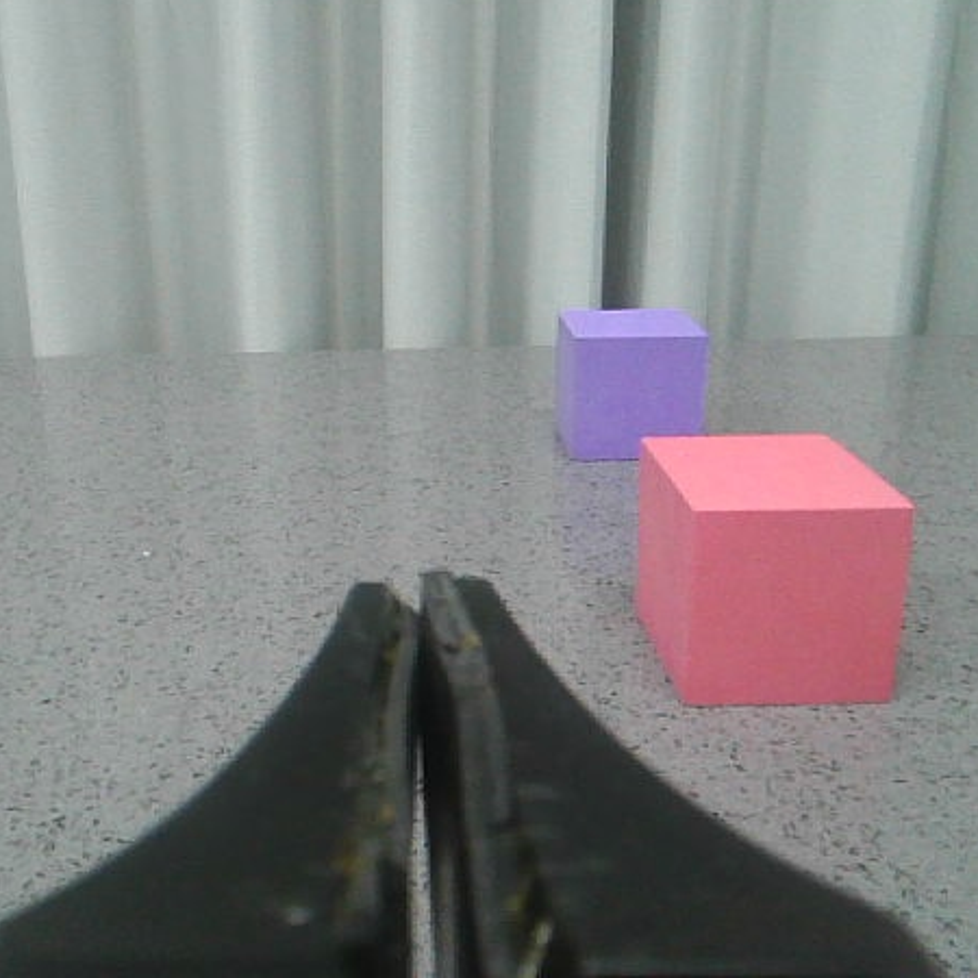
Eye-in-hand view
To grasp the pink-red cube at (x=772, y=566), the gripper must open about 8.0 centimetres.
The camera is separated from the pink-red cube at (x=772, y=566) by 29.0 centimetres.
